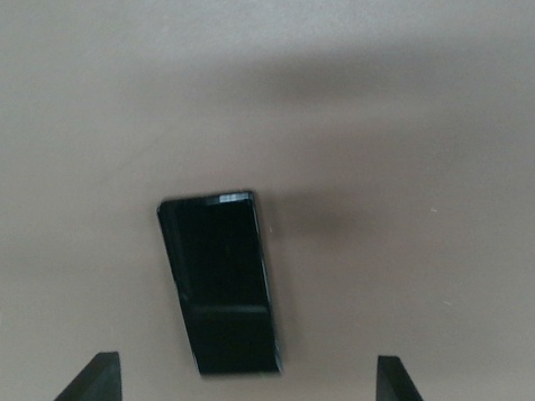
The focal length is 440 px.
Query: What's the depth of the slim black phone near column 212, row 234 in this frame?
Result: 31.9 cm
Query: Hey, how wide's the slim black phone near column 212, row 234?
Result: 7.1 cm
